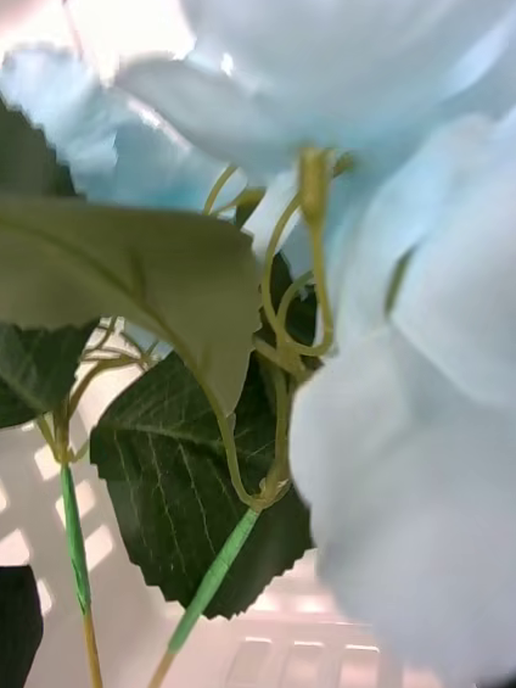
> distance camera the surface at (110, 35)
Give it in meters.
0.182 m
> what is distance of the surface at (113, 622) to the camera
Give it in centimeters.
23.3 cm
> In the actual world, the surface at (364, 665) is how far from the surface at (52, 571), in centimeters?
14.0 cm
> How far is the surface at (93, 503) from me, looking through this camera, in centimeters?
23.4 cm
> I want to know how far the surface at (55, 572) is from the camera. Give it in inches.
8.3 in
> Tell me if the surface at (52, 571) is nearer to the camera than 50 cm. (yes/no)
yes
